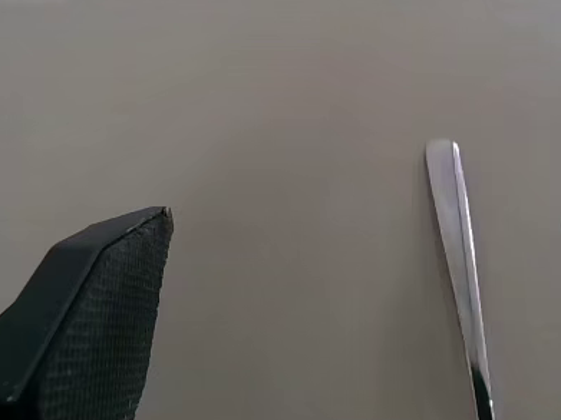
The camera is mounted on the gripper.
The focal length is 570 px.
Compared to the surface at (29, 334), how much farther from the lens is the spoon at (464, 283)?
About 9.4 centimeters
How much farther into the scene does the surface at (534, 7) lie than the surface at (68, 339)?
About 18.4 centimeters
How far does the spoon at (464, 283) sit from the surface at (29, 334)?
About 12.3 centimeters
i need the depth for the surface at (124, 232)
About 8.5 centimeters
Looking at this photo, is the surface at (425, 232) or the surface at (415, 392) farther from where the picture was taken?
The surface at (425, 232)
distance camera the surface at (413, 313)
About 15.5 centimeters
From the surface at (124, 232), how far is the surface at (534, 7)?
About 23.7 centimeters
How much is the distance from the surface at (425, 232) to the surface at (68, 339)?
About 12.8 centimeters
